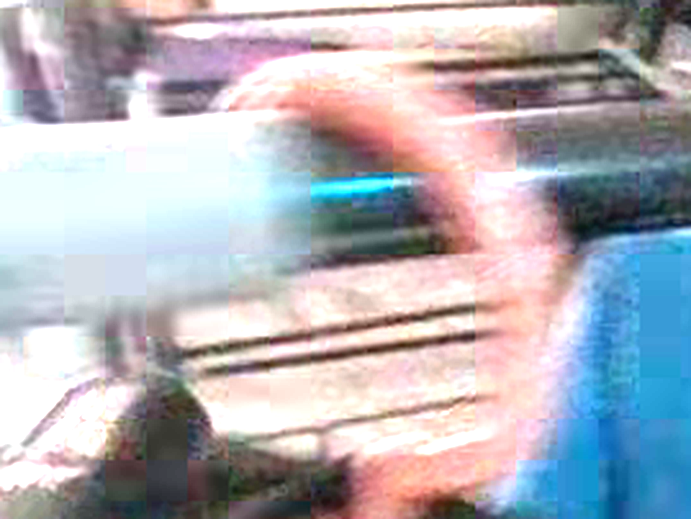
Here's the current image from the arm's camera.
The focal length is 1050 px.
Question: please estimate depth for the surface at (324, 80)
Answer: about 12.8 centimetres

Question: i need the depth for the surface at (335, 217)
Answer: about 12.9 centimetres

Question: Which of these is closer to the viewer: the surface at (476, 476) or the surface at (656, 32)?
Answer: the surface at (476, 476)

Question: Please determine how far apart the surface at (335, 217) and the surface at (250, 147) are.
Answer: about 1.3 centimetres

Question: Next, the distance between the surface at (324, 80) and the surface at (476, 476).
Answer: about 5.0 centimetres

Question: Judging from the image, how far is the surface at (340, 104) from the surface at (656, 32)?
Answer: about 101.6 centimetres

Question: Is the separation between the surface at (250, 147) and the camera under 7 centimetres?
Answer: no

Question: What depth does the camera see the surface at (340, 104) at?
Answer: about 12.7 centimetres

